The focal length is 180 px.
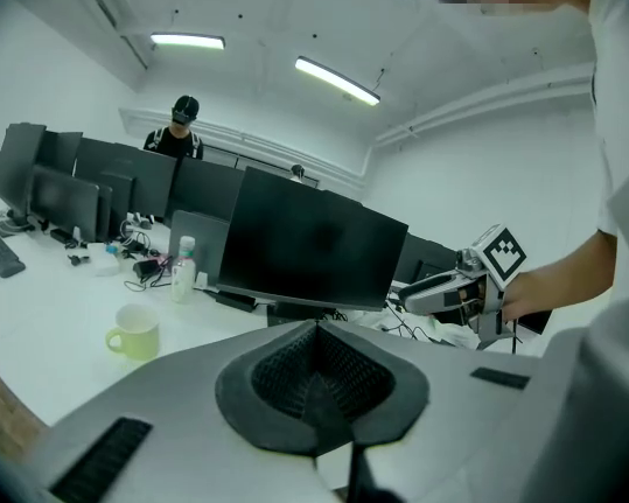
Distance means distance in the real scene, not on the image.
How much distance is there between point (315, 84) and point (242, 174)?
3.06 meters

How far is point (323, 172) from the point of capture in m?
3.26

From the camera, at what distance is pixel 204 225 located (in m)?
0.54

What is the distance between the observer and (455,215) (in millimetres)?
1704

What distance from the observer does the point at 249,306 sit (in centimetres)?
55.3

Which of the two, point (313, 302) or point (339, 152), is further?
point (339, 152)

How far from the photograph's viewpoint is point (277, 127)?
275.9 cm

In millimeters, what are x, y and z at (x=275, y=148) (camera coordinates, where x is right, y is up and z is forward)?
(-664, 1744, 2662)

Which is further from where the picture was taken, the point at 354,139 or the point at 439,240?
the point at 354,139

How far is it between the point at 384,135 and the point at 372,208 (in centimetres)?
137.2

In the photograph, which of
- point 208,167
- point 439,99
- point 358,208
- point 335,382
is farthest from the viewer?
point 439,99

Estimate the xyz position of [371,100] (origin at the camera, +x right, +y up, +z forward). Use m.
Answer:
(0.760, 1.964, 1.770)

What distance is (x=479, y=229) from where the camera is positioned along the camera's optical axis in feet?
4.69

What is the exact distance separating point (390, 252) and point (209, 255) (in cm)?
61.6

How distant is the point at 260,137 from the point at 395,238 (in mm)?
2846

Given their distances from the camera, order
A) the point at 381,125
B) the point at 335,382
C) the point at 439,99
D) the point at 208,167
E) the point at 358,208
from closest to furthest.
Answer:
the point at 335,382 → the point at 358,208 → the point at 208,167 → the point at 439,99 → the point at 381,125

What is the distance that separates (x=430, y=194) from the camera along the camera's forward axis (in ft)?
6.88

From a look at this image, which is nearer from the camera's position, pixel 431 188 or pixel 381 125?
pixel 431 188

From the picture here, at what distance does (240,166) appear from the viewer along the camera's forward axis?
3.14 metres

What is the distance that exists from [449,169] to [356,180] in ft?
6.07

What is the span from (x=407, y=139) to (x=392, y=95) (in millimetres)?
867

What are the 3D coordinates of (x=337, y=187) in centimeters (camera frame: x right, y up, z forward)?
(50.9, 139.0, 362.8)

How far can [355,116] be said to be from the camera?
293.5 cm
